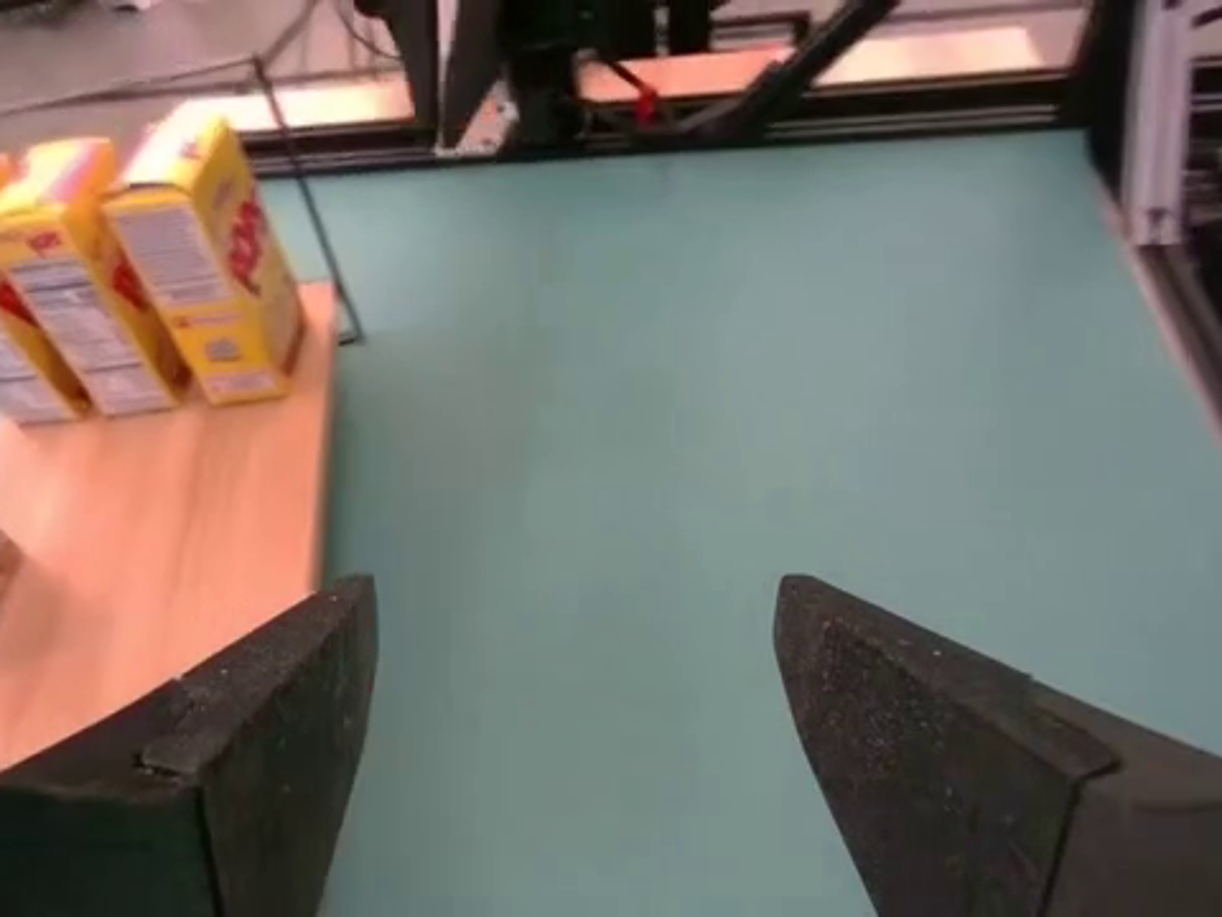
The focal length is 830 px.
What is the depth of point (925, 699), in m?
0.07
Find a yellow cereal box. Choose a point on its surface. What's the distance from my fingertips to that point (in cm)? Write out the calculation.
Where the fingertips would meet: pixel (580, 611), depth ≈ 11.0 cm
Yellow cereal box: pixel (182, 207), depth ≈ 35.3 cm
Forward = object depth - fingertip depth = 35.3 - 11.0 = 24.3 cm
Right of the fingertips ≈ -14.8 cm
Down from the fingertips ≈ -13.1 cm
Straight-line distance = √(forward² + right² + down²) = √(24.3² + (-14.8)² + (-13.1)²) = 31.3 cm
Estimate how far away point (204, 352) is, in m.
0.41
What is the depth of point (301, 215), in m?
0.64
